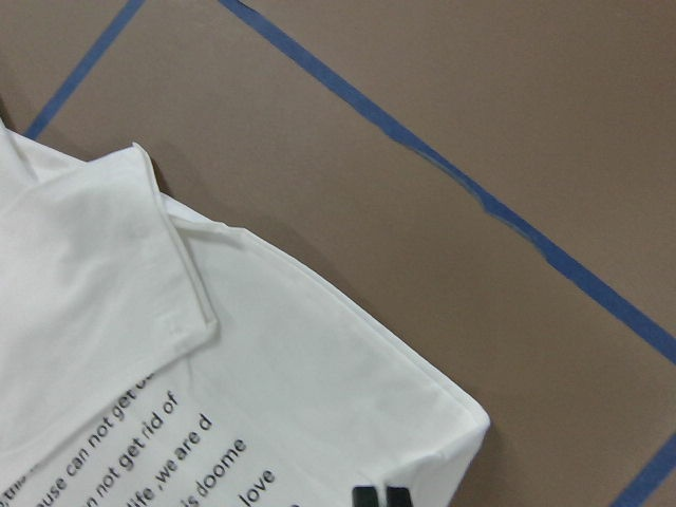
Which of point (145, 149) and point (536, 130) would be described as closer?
point (536, 130)

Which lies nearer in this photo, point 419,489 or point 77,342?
point 419,489

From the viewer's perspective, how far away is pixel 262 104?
29.3cm

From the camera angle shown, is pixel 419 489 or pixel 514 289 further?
pixel 514 289

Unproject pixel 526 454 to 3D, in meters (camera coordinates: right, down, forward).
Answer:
(0.094, 0.102, 0.246)

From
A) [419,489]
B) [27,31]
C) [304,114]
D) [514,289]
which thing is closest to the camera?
[419,489]

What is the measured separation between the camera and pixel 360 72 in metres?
0.28

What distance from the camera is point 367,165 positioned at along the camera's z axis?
0.28 m

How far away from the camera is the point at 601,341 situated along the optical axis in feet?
0.80

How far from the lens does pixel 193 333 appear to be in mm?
281

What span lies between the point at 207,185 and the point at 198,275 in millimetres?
55

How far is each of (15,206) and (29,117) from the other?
0.202ft

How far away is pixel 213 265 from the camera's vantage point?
0.29 metres

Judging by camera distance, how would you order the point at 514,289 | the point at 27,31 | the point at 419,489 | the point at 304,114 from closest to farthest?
the point at 419,489
the point at 514,289
the point at 304,114
the point at 27,31

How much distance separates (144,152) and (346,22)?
0.472ft

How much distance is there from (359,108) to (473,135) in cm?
6.6

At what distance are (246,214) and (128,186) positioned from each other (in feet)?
0.24

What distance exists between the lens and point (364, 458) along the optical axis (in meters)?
0.25

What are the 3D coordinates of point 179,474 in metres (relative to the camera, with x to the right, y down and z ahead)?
(-0.091, 0.126, 0.277)

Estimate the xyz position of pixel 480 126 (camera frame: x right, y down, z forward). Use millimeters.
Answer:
(77, -69, 267)

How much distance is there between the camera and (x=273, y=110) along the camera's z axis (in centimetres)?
29.2

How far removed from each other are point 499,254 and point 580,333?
0.184 ft

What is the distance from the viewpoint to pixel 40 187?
0.31 m
